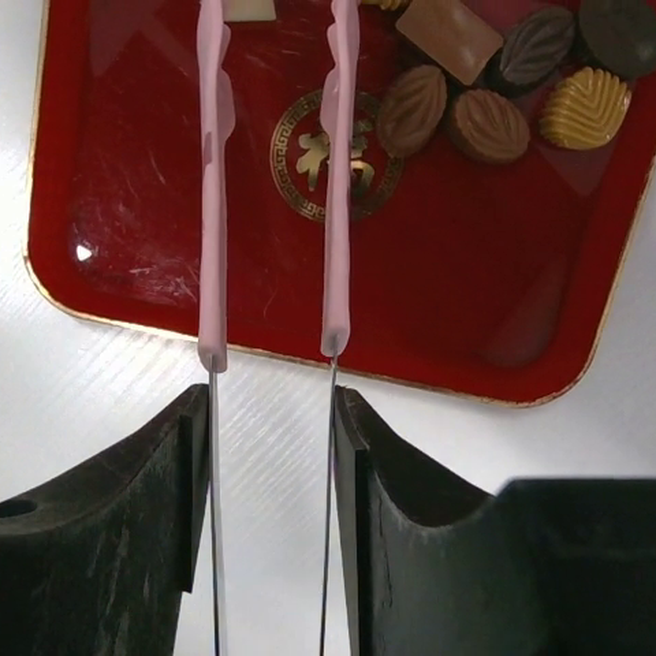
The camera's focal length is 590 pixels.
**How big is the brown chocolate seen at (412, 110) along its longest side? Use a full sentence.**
The maximum extent of the brown chocolate seen at (412, 110) is roughly 3.6 centimeters.

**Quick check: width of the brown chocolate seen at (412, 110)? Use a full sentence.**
From the image, the width of the brown chocolate seen at (412, 110) is estimated at 2.3 centimeters.

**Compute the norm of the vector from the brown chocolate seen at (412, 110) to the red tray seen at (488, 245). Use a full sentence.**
The vector from the brown chocolate seen at (412, 110) to the red tray seen at (488, 245) has a length of 6.6 centimeters.

